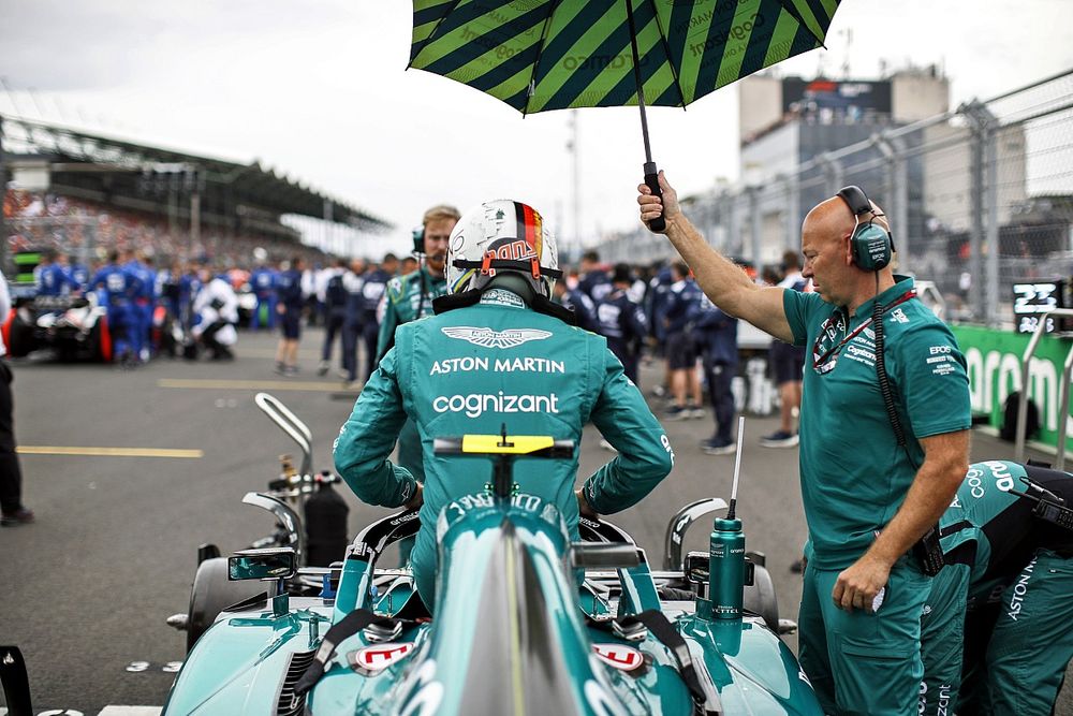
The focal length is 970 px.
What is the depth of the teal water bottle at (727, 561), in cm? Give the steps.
Endpoints: (727, 516), (727, 619)
Real span ≈ 31.1 cm
Span in the image = 619 − 516 = 103 px
Depth = focal length × real span ÷ span in the image = 970 × 31.1 ÷ 103 = 292.9 cm
